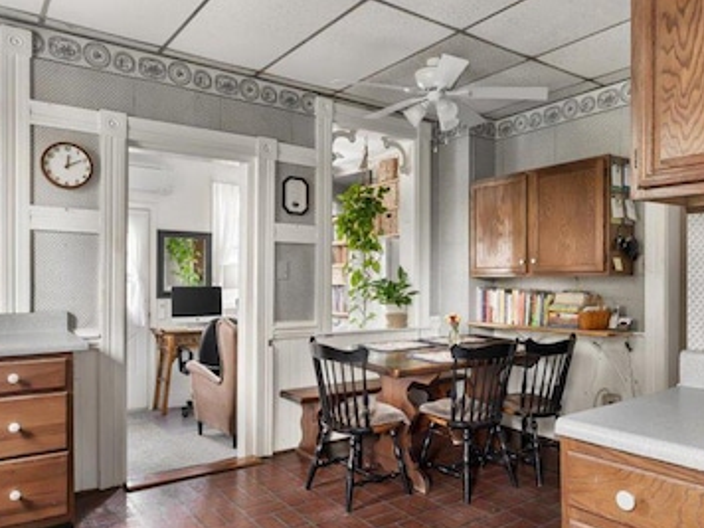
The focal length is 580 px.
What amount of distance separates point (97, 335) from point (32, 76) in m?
1.52

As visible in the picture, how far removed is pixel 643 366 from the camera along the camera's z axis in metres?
3.75

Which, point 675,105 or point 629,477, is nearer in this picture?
point 629,477

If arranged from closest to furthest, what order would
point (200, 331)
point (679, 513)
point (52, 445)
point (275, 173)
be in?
1. point (679, 513)
2. point (52, 445)
3. point (275, 173)
4. point (200, 331)

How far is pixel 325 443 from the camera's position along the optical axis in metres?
3.65

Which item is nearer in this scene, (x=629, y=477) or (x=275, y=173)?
(x=629, y=477)

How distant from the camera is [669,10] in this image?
155 cm

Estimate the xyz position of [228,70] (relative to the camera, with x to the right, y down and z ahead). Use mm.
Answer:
(-827, -1305, 4056)

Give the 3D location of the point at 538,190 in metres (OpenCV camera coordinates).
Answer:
(1.40, -0.54, 4.29)

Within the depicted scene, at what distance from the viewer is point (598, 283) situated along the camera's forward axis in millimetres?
4215

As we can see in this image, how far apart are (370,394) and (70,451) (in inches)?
77.1

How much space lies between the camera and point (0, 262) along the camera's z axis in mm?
3290

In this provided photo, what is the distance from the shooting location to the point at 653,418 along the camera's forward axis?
140cm

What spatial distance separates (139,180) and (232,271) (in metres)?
1.39

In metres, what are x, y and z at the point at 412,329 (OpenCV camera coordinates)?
(0.52, 0.56, 4.88)

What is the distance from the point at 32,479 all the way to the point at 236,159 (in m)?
2.30

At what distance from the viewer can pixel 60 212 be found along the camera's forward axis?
346 cm

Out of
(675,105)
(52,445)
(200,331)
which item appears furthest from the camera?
(200,331)

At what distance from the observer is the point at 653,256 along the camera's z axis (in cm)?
254

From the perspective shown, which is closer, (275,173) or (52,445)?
(52,445)

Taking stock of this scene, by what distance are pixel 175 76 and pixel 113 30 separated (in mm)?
484

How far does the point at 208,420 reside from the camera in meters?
4.72

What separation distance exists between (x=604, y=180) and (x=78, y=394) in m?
3.58
